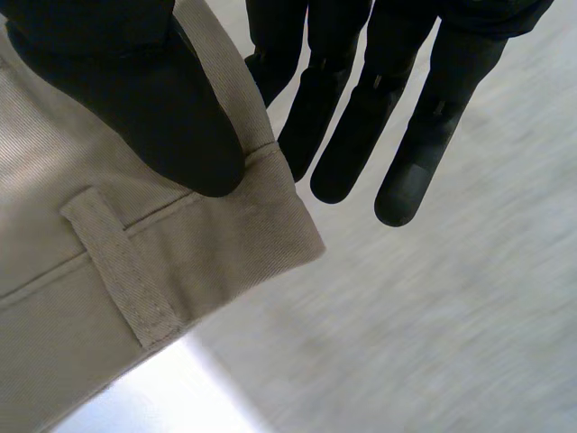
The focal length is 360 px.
**Find the depth of the spot at pixel <528, 244>.
[A] 11.9 cm [B] 24.4 cm [C] 50.2 cm**
[C] 50.2 cm

**Say the depth of the spot at pixel <463, 242>.
[A] 103.1 cm [B] 51.9 cm [C] 204.8 cm [D] 26.1 cm**
[B] 51.9 cm

**Under 40 cm from the camera, the spot at pixel <294, 350>?
[A] No [B] Yes**
[A] No

